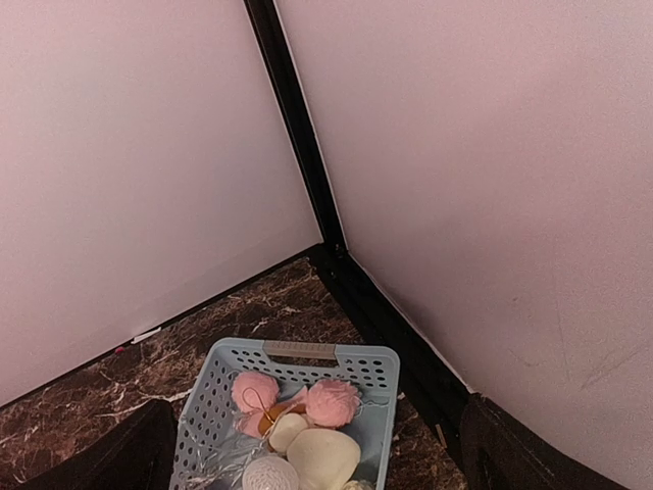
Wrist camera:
The alignment correction needed for the white ball at (270,472) in the gripper's own frame is 0.041 meters left and 0.205 meters down.
To be level with the basket at (370,366), the gripper must still advance 0.184 meters.
Relative to the jaws, the side-to-side position of the basket at (370,366) is 0.052 meters right.
Along the tool axis, the white ball at (270,472) sits beyond the tool tip by 0.088 meters.
